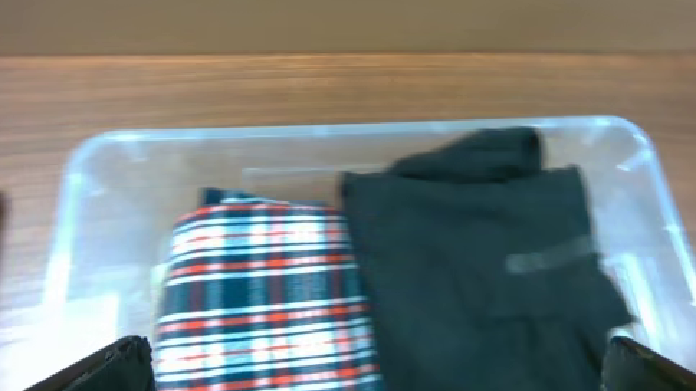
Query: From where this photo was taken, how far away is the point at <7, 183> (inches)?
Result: Around 17.2 inches
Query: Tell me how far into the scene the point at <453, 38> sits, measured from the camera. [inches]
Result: Around 19.2 inches
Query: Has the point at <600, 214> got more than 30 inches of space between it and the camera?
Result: Nope
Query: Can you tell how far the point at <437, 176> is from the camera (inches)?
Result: Around 11.9 inches
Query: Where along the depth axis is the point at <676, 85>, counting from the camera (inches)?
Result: Around 19.8 inches
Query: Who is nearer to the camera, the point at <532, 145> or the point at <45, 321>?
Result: The point at <532, 145>
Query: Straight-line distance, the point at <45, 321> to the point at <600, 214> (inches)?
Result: Around 17.6 inches
